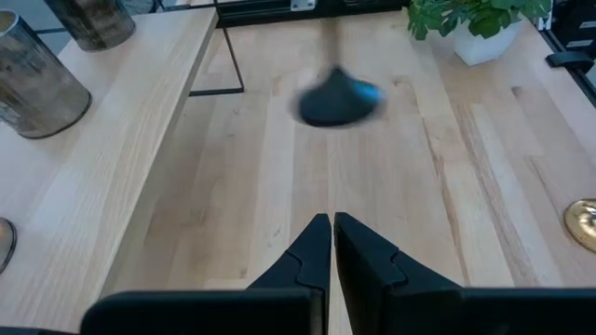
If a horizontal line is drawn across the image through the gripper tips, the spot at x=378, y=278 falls below it.
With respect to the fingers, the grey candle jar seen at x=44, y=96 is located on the left.
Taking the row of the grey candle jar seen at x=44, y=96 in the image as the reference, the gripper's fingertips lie below it.
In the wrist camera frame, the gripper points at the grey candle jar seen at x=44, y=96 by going up.
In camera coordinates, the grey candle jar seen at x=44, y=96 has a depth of 275 mm.
